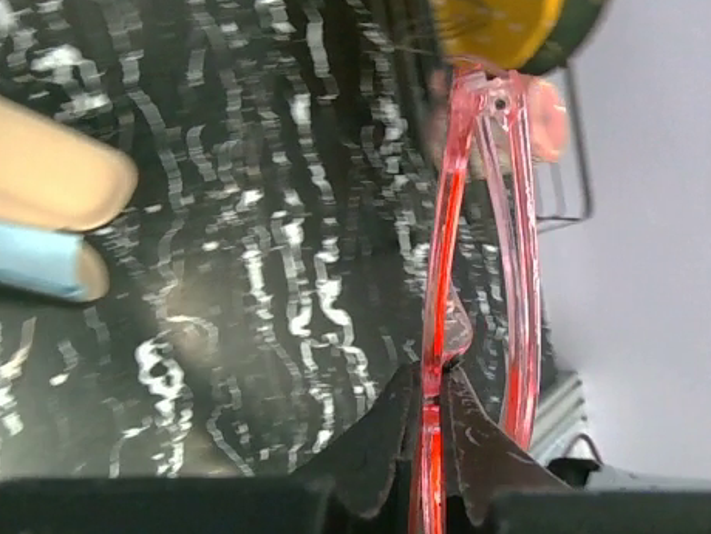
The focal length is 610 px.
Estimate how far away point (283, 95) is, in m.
0.507
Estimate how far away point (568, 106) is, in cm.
84.6
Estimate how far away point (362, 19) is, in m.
0.592
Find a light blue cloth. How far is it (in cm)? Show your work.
Pixel: (34, 260)
Opposite edges: (8, 284), (18, 227)
Span in the image = sqrt((18 - 8)^2 + (284 - 227)^2) = 58 px
Real span ≈ 3.2 cm
Distance from the camera = focal length * real span / span in the image = 610 * 3.2 / 58 = 33.7 cm
